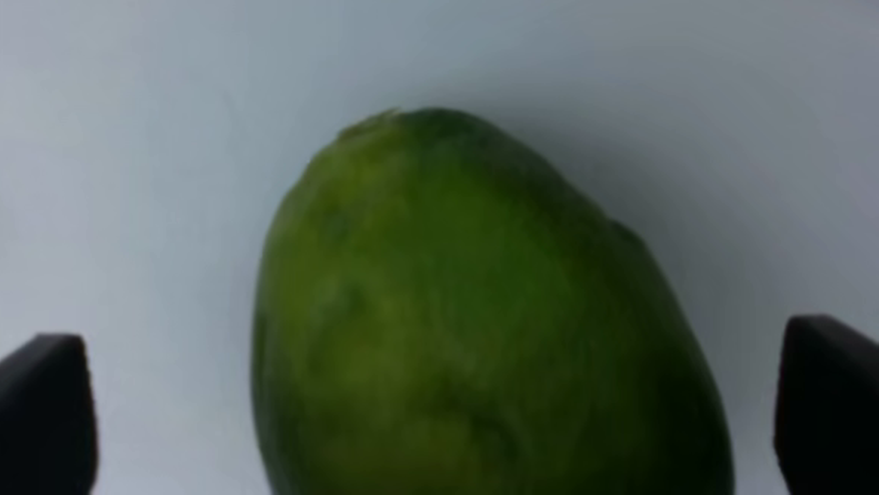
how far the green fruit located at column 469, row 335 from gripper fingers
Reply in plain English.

Straight-line range from the fingertips to the green fruit located at column 469, row 335: 1.5 cm.

